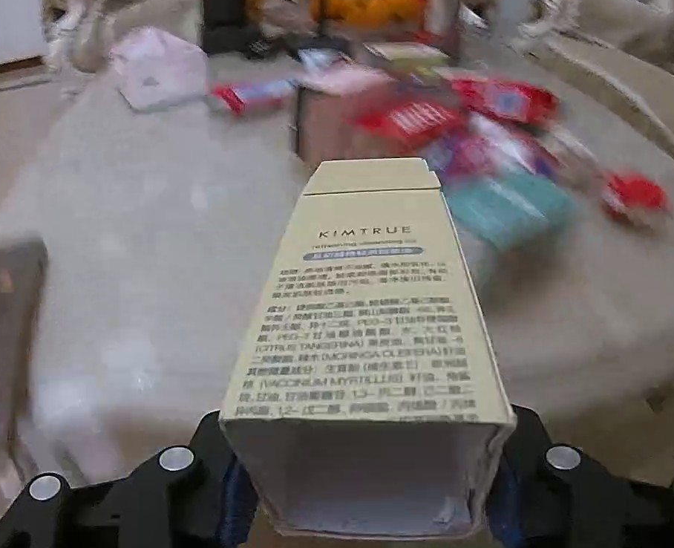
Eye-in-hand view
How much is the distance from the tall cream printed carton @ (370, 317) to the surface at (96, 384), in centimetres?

16.1 cm

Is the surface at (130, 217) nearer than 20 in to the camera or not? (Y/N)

Y

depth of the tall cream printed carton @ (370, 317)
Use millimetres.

83 mm

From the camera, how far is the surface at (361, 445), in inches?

2.6 in

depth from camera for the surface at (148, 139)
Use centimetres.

38.6 cm

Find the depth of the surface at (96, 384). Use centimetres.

18.5 cm

